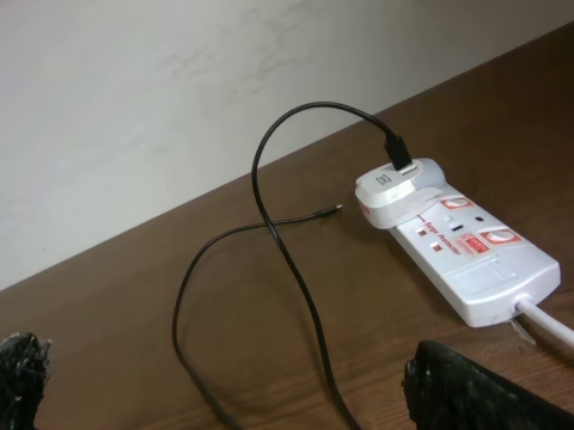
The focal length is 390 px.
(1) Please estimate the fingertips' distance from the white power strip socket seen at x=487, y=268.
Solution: 23.7 cm
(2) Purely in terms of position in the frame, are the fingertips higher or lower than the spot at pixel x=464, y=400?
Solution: higher
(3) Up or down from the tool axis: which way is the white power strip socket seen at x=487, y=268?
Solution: down
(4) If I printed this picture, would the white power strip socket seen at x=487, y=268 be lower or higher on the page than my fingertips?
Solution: higher
